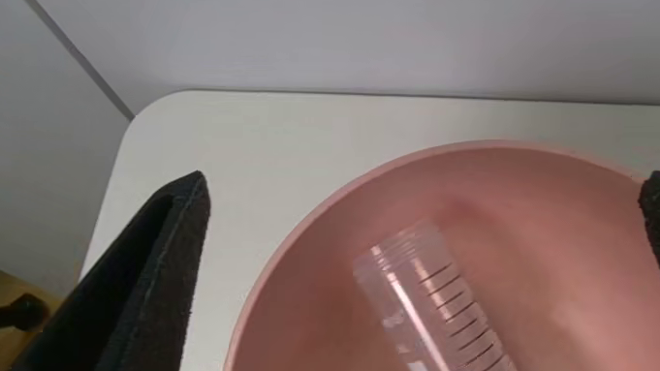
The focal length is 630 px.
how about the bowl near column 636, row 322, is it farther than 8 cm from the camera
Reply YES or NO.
YES

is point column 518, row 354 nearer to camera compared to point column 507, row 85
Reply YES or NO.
YES

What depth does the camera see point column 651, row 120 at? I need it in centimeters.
Point column 651, row 120 sits about 26.2 cm away.

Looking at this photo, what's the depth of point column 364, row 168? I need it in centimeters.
That's 27.7 cm.

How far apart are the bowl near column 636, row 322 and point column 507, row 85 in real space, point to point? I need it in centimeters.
My estimate is 11.9 cm.

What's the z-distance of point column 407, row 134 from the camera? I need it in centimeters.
Approximately 27.9 cm.

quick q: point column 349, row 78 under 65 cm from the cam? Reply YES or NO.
YES

